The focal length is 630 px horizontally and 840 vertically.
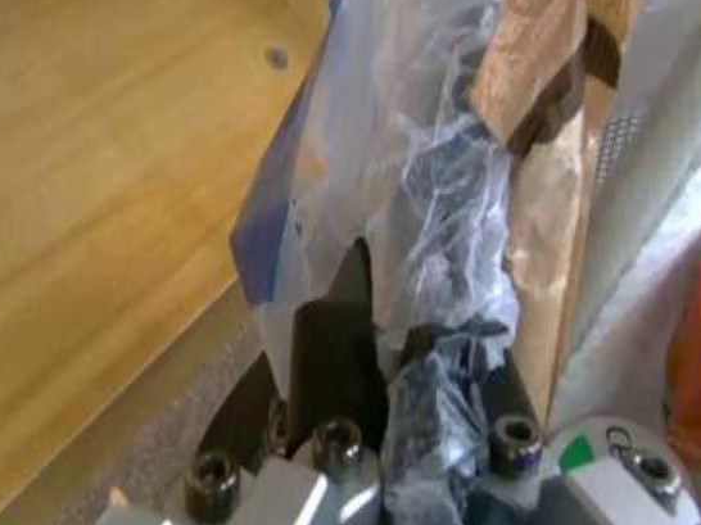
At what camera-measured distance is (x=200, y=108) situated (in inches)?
13.47

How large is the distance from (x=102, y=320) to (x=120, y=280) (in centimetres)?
1.8

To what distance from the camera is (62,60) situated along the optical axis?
1.049 ft

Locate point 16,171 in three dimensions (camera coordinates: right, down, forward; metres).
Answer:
(-0.155, -0.032, 0.284)

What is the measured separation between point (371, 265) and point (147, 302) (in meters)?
0.18

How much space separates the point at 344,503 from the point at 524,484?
1.16 inches

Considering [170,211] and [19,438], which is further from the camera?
[170,211]

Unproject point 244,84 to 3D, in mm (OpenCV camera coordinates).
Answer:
(-61, -77, 363)

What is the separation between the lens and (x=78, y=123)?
0.31 meters

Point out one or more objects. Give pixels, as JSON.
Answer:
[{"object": "wooden stick", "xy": [546, 72]}, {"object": "trash bin", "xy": [432, 150]}]

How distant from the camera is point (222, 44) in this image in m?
0.37

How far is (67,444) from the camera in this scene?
246 millimetres

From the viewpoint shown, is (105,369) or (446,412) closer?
(446,412)

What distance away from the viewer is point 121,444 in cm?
31.4

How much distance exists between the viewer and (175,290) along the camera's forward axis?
292 mm

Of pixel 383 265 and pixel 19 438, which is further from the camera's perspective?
pixel 19 438

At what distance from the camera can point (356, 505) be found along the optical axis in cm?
9.8

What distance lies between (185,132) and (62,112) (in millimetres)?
61
